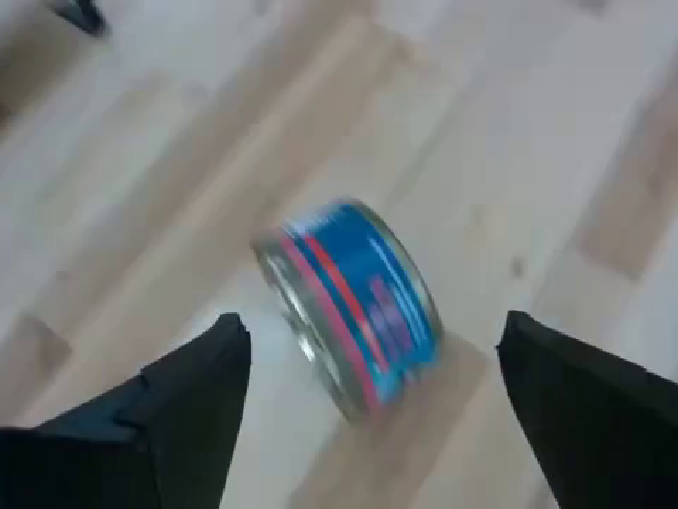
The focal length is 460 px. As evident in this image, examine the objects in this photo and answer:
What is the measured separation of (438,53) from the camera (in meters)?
0.279

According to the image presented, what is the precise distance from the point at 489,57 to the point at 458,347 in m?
0.176

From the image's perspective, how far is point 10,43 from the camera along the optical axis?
28.2 cm

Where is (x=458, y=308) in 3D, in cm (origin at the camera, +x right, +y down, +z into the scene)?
(6.0, 2.7, 23.2)

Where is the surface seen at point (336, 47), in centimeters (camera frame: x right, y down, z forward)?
(-0.1, -12.7, 28.0)

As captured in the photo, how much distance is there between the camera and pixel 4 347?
226 mm

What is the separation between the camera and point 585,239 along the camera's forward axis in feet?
0.798

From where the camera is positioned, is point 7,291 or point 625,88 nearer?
point 7,291

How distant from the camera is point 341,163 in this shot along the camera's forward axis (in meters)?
0.257

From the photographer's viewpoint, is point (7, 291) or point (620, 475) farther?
point (7, 291)

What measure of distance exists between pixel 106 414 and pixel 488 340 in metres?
0.198

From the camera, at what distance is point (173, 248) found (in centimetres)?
24.2

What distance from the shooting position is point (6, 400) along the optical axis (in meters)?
0.218

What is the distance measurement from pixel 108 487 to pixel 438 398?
18.9 cm

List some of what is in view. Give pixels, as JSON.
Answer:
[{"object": "blue-and-pink labelled round tin", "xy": [356, 325]}]

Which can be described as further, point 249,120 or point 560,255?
point 249,120

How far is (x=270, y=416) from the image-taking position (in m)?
0.217

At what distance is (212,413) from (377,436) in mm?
152
